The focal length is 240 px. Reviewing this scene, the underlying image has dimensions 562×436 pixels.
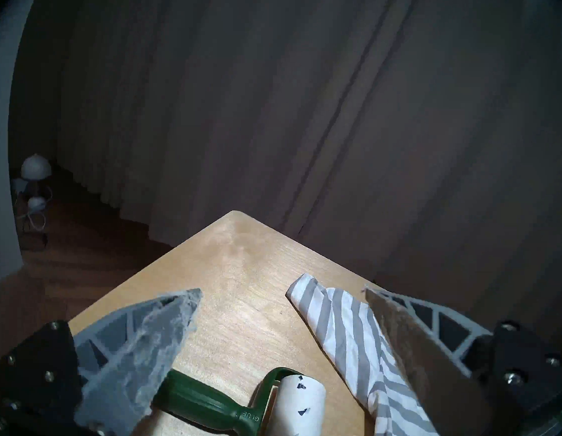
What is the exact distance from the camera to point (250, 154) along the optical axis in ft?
3.442

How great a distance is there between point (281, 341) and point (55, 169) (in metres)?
1.981

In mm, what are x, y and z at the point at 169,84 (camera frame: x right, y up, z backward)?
(-500, 602, -1036)

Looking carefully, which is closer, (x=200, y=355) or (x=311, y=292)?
(x=200, y=355)

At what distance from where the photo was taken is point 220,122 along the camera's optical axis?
1036 millimetres

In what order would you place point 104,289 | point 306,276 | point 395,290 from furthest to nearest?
point 395,290, point 104,289, point 306,276

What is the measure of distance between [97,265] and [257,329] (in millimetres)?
1110

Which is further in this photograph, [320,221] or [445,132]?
[320,221]

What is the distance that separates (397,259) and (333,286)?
2.516 ft

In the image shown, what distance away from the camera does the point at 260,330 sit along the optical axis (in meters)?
0.281

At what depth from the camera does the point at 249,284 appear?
0.339m

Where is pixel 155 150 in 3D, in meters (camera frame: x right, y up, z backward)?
(-0.620, 0.332, -1.166)

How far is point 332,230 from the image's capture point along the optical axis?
3.526ft

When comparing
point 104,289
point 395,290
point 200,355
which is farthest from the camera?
point 395,290

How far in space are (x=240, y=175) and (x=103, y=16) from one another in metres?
1.136

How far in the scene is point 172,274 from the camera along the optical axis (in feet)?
0.984

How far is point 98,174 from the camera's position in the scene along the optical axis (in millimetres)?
1326

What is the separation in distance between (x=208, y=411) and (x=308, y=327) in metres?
0.175

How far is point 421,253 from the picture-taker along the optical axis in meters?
1.000

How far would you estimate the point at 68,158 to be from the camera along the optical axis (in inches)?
53.71

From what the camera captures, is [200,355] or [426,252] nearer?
[200,355]

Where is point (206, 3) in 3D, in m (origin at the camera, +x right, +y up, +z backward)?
(-0.312, 0.885, -0.876)

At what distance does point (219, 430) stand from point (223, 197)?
1051 mm
